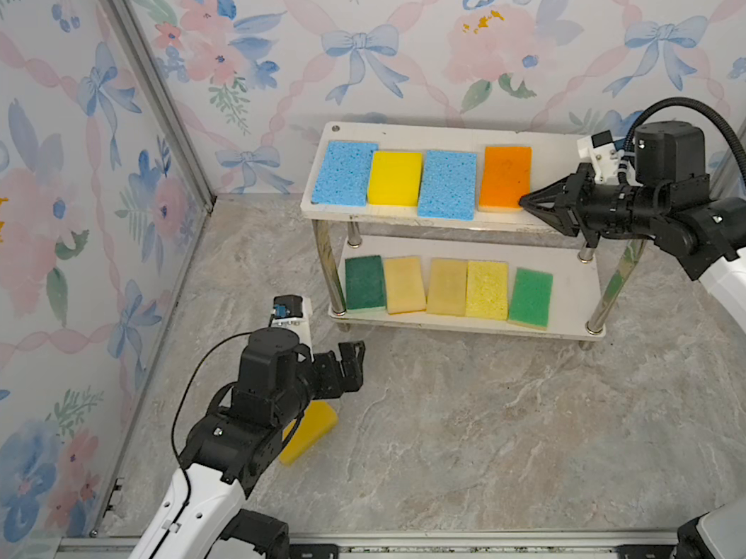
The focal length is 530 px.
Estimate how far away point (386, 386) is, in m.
0.938
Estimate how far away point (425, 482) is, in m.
0.839
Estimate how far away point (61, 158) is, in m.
0.777
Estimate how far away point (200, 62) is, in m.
0.999
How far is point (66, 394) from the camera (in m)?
0.785
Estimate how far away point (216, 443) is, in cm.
54.5
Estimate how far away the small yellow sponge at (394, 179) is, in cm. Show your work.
Real span ≈ 7.4 cm
Endpoints: (368, 179), (420, 179)
Apparent span = 420 − 368 = 52 px
Distance = focal length × real span ÷ apparent span = 530 × 7.4 ÷ 52 = 75.4 cm
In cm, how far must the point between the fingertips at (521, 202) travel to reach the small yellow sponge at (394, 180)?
18.0
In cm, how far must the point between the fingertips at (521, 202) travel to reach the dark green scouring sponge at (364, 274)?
38.8
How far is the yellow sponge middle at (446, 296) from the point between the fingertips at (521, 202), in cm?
30.3
